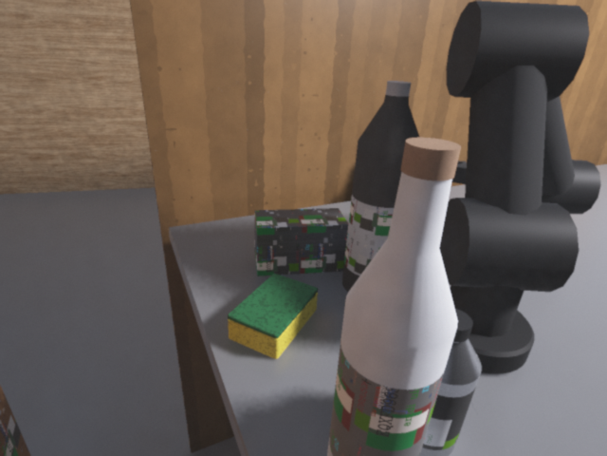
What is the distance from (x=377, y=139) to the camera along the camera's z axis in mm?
479

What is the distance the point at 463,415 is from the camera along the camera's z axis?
33.5 centimetres

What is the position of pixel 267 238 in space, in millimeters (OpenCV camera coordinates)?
(-56, 17, 591)

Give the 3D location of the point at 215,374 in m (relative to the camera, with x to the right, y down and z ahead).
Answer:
(-0.107, 0.179, 0.456)

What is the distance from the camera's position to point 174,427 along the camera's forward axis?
124.7 centimetres

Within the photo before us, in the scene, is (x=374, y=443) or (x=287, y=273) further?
(x=287, y=273)

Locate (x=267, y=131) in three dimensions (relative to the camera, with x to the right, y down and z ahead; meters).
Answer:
(-0.080, -0.217, 0.842)

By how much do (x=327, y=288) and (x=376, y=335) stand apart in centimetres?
36.7

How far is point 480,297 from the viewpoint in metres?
0.444

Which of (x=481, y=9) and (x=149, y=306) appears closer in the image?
(x=481, y=9)

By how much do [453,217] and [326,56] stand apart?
0.545 meters

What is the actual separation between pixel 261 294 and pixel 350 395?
26.2cm

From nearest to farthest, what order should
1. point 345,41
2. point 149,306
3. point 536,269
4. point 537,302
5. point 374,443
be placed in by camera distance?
point 374,443 < point 536,269 < point 537,302 < point 345,41 < point 149,306

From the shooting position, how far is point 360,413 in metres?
0.264

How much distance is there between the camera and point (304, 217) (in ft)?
2.043

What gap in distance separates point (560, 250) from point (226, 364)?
394 millimetres

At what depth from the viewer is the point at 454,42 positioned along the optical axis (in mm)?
482

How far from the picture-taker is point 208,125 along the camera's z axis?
78.0 centimetres

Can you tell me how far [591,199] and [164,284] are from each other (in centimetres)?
183.5

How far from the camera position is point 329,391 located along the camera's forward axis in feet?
1.373

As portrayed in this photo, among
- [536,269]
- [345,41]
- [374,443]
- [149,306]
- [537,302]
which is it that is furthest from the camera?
[149,306]

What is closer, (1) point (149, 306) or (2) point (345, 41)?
(2) point (345, 41)

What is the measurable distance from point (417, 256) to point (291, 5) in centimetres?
71.1
